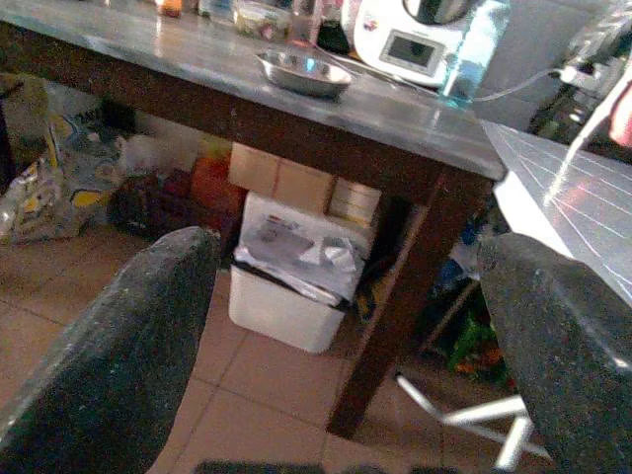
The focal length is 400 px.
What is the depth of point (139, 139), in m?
1.218
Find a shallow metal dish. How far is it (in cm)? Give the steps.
Position in the image: (292, 78)
Endpoints: (260, 61), (347, 86)
Size in pixels = √((347 − 260)² + (86 − 61)²) = 91 px
Actual size ≈ 12.8 cm
Distance = focal length × actual size / size in pixels = 400 × 12.8 / 91 = 56.3 cm
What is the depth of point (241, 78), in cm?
56.4
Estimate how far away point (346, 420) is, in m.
0.878
